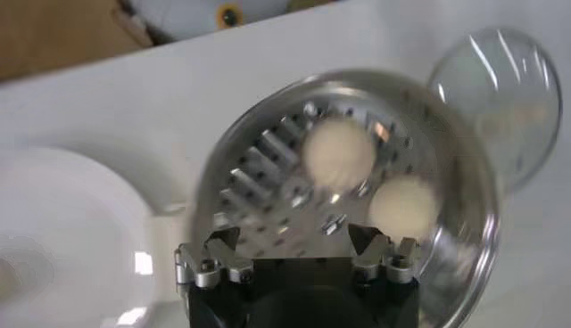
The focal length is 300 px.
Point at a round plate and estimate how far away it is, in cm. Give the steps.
Pixel: (494, 80)
Opposite edges: (465, 39), (548, 152)
Size in pixels = √((548 − 465)² + (152 − 39)²) = 140 px
Actual size ≈ 26.3 cm
Depth = focal length × actual size / size in pixels = 300 × 26.3 / 140 = 56.4 cm
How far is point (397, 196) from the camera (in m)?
0.316
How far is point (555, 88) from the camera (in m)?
0.556
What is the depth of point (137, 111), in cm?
42.4
